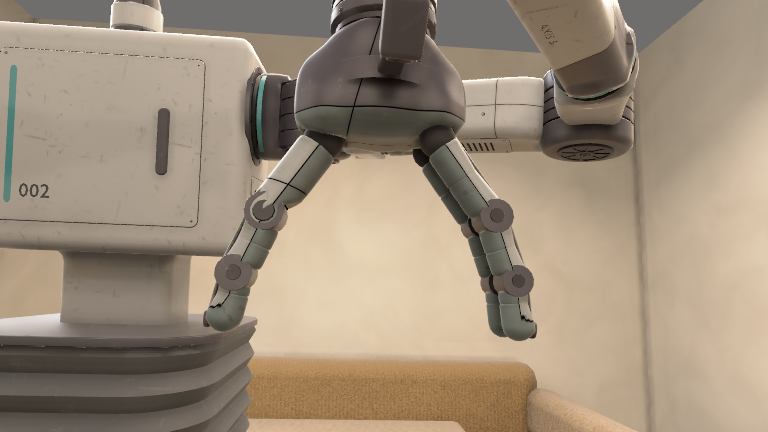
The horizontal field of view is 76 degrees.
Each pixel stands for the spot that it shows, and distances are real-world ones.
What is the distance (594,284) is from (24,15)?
3.405 meters

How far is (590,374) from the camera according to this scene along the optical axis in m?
2.632

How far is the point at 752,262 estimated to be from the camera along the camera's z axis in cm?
200.5

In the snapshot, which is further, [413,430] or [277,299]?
[277,299]

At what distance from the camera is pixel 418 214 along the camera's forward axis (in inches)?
106.06

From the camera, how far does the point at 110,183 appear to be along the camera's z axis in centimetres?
59.3

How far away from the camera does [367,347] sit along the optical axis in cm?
256.2

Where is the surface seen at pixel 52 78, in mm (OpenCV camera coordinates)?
(-398, -165, 589)

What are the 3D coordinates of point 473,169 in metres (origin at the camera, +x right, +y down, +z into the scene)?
(0.046, -0.024, 0.253)

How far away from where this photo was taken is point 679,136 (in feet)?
8.150

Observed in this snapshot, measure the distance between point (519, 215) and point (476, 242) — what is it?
8.424 feet

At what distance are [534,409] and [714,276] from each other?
1013mm

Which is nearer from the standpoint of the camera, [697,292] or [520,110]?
[520,110]

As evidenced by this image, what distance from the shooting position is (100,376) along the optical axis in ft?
1.637

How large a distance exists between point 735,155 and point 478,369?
1.498 meters

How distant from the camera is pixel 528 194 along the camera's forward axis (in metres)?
2.762

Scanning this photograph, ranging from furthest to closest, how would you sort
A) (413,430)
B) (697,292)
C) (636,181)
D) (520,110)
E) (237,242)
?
(636,181) → (697,292) → (413,430) → (520,110) → (237,242)

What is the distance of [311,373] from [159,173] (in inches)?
76.24

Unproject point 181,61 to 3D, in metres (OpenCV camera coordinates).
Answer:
(-0.248, -0.189, 0.601)

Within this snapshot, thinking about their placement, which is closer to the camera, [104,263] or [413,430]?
[104,263]

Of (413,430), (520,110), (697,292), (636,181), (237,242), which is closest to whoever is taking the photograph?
(237,242)

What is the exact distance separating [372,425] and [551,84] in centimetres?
193.4

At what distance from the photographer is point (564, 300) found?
268.4cm
